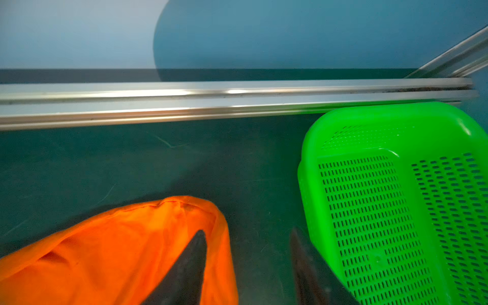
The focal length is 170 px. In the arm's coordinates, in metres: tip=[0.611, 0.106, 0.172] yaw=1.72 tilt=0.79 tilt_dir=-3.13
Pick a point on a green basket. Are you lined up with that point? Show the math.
Green basket: at (370, 211)
Spot straight below the gripper: (226, 219)
Gap right in the image ≈ 0.224 m
Gap up in the image ≈ 0.007 m
Image right, in the arm's axes = (cos(yaw), sin(yaw)) = (cos(1.72), sin(1.72)) = (-0.149, 0.989)
Image up, in the arm's axes = (-sin(yaw), cos(yaw)) = (-0.989, -0.149)
Move = gap right × image right + gap up × image up = 0.224 × (-0.149, 0.989) + 0.007 × (-0.989, -0.149) = (-0.040, 0.220) m
Goal = tip + move = (0.611, 0.106) + (-0.040, 0.220) = (0.571, 0.326) m
Distance to move = √((-0.040)² + 0.220²) = 0.224 m
Lined up (within 0.02 m)? 0.224 ≥ 0.02, so no
